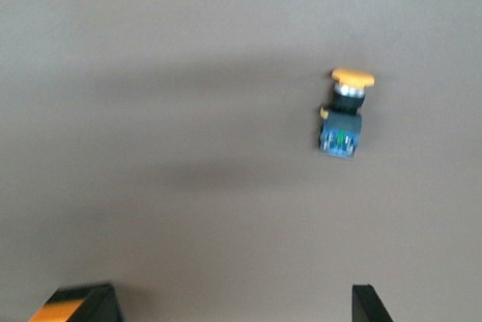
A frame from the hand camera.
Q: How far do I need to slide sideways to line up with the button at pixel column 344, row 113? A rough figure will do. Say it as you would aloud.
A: right: nine centimetres
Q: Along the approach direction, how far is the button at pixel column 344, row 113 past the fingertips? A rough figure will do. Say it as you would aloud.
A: twenty-two centimetres
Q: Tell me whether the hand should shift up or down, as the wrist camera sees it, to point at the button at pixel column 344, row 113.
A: up
